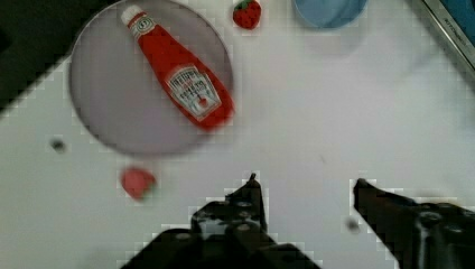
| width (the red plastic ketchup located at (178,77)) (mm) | 64 |
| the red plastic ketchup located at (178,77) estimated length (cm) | 21.2 |
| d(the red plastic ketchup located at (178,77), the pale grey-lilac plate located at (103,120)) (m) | 0.139 |
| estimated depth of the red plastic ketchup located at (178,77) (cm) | 49.5 |
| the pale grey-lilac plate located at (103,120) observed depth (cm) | 52.9 |
